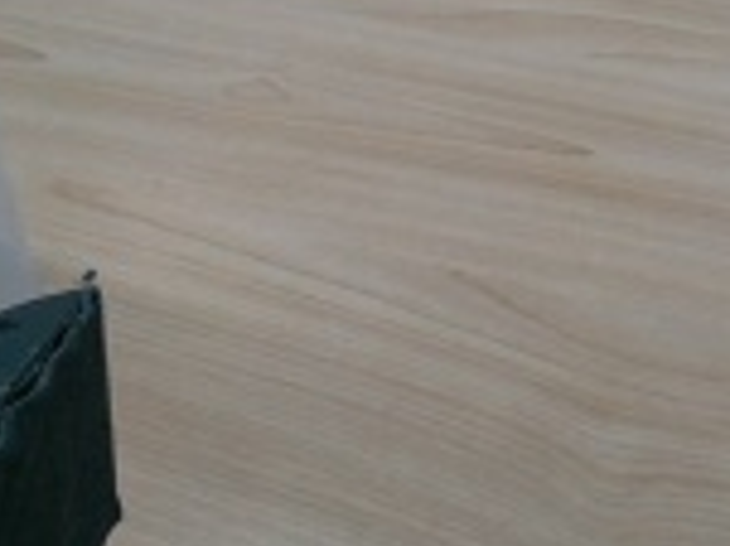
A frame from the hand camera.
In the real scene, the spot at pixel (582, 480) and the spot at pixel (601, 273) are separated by 0.064 metres, point to point.
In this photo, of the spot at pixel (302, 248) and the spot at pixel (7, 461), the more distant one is the spot at pixel (302, 248).
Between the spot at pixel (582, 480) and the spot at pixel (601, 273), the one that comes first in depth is the spot at pixel (582, 480).
